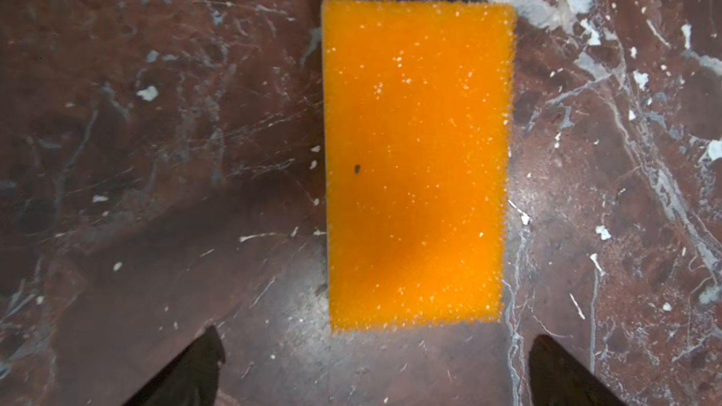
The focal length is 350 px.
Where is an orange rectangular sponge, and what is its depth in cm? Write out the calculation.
Position in the image: (417, 62)
Edges: (419, 2), (419, 323)
Apparent span = 323 - 2 = 321 px
Physical span ≈ 11.1 cm
Distance = focal length * physical span / apparent span = 350 * 11.1 / 321 = 12.1 cm
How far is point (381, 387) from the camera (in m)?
0.159
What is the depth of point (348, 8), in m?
0.117
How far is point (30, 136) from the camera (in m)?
0.126
